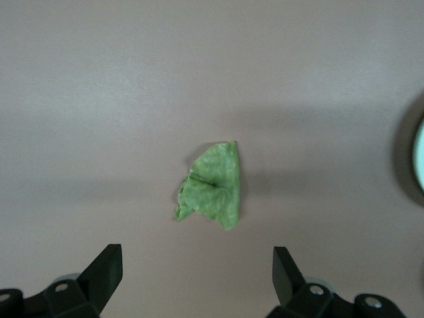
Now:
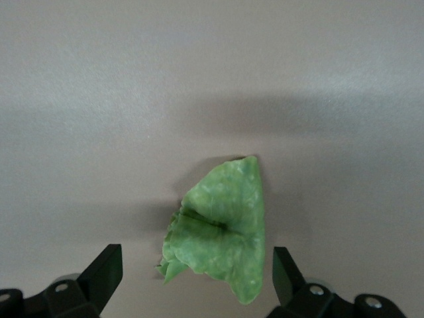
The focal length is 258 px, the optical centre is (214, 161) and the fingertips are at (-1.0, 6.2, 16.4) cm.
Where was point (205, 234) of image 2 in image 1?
[203, 188]
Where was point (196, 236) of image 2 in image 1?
[198, 190]
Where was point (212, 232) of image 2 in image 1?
[208, 187]
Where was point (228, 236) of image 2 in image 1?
[217, 189]
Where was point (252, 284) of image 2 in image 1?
[231, 217]
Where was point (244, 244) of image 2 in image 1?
[227, 193]
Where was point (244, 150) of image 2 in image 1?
[228, 138]
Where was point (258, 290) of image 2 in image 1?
[235, 221]
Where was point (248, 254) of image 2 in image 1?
[229, 199]
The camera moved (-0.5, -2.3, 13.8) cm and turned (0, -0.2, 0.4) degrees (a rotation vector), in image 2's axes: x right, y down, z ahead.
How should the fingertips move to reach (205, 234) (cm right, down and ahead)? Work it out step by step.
Match in image 1: (203, 188)
Lens distortion: small
Without the rotation = (203, 188) rotated by (0, 0.2, -0.4) degrees = (204, 188)
Parallax in y = 188 - 234 = -46 px
Pixels from centre = 188 - 161 = 27 px
Depth = (focal length * move down - pixels from centre * move ahead) / parallax = (258 * (-2.3) - 27 * 13.8) / (-46) = (-593.4 - 372.6) / (-46) = -966 / (-46) = 21.0 cm
Right of the camera = (x - centre x) * depth / focal length = (205 - 214) * 21.0 / 258 = -0.7 cm
Down from the camera = (y - centre y) * depth / focal length = (234 - 161) * 21.0 / 258 = 5.9 cm
From the fingertips = (right, down, depth) - fingertips = (-0.7, 5.9, 21.0) - (-1.0, 6.2, 16.4) = (0.3, -0.3, 4.6) cm
Is that point where the fingertips would close? no
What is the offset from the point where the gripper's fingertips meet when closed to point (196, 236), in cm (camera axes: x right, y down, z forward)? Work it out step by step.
Match in image 1: (198, 190)
Lens distortion: small
Without the rotation = (198, 190) rotated by (0, 0.2, -0.4) degrees = (199, 190)
Parallax in y = 190 - 236 = -46 px
Pixels from centre = 190 - 161 = 29 px
Depth = (focal length * move down - pixels from centre * move ahead) / parallax = (258 * (-2.3) - 29 * 13.8) / (-46) = (-593.4 - 400.2) / (-46) = -993.6 / (-46) = 21.6 cm
Right of the camera = (x - centre x) * depth / focal length = (196 - 214) * 21.6 / 258 = -1.5 cm
Down from the camera = (y - centre y) * depth / focal length = (236 - 161) * 21.6 / 258 = 6.3 cm
From the fingertips = (right, down, depth) - fingertips = (-1.5, 6.3, 21.6) - (-1.0, 6.2, 16.4) = (-0.5, 0.1, 5.2) cm
Is that point where the fingertips would close? no
